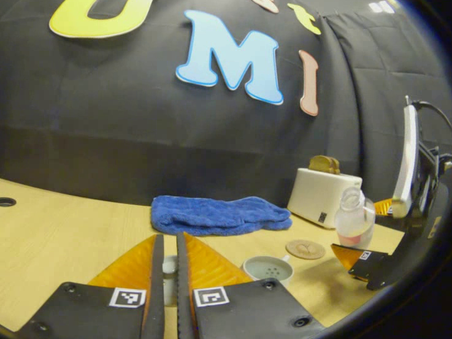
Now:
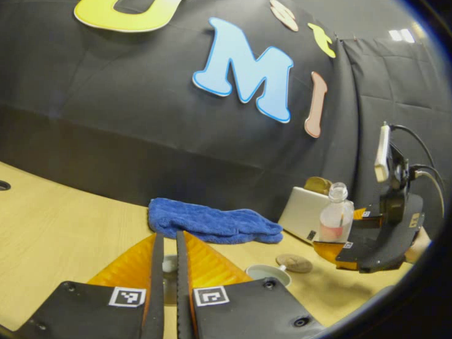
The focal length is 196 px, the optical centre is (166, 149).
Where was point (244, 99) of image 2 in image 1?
[232, 86]
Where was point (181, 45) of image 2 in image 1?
[160, 41]
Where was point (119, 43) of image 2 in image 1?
[99, 49]
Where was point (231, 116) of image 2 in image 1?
[222, 105]
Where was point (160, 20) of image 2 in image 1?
[135, 21]
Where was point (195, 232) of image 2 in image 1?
[198, 226]
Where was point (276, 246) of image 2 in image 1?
[286, 232]
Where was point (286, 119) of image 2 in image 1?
[279, 101]
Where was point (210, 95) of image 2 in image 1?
[196, 87]
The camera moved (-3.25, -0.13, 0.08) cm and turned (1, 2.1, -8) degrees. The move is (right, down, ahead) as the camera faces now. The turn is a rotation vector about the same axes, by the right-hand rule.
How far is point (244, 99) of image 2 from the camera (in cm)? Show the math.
Same point in image 1: (232, 86)
Lens distortion: too large to triangulate
Depth: about 55.1 cm
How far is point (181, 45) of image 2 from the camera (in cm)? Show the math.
Same point in image 1: (160, 41)
Lens distortion: too large to triangulate
Depth: about 50.6 cm
